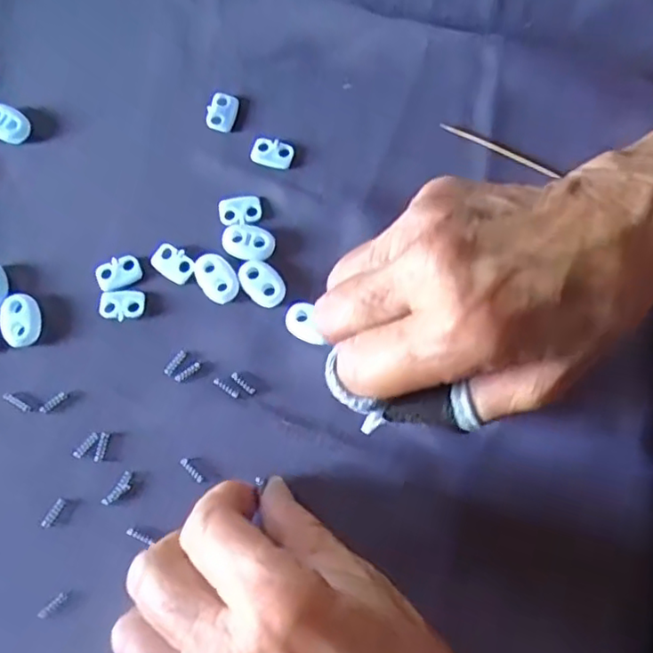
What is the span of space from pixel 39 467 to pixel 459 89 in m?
0.248

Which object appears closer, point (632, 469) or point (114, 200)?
point (632, 469)

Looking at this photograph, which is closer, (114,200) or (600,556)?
(600,556)

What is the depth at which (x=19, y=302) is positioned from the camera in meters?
0.263

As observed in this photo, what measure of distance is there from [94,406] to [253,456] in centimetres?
6.9

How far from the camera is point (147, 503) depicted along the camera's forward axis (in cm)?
24.7

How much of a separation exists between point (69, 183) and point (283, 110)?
103 mm

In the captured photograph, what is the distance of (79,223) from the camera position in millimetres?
278

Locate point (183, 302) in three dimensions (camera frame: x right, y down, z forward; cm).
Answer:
(-6.1, -1.1, 26.9)

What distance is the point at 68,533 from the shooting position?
24.5 centimetres

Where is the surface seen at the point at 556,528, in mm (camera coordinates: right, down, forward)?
(90, 79, 246)

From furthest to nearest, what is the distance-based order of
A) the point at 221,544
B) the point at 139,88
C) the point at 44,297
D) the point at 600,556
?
1. the point at 139,88
2. the point at 44,297
3. the point at 600,556
4. the point at 221,544

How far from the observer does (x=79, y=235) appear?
0.277 metres

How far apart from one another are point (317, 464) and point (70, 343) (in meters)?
0.115

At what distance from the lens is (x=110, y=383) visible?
0.260 metres

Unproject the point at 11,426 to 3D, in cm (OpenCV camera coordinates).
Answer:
(-12.8, 4.1, 25.4)

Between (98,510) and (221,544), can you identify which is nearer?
(221,544)

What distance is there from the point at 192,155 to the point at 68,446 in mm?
138

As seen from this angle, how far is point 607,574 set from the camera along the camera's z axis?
0.790 ft

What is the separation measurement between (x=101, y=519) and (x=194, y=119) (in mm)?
180

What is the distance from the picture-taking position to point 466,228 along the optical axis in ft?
0.640

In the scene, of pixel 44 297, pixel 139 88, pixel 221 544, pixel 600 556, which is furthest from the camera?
pixel 139 88

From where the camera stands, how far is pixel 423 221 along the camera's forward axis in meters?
0.201
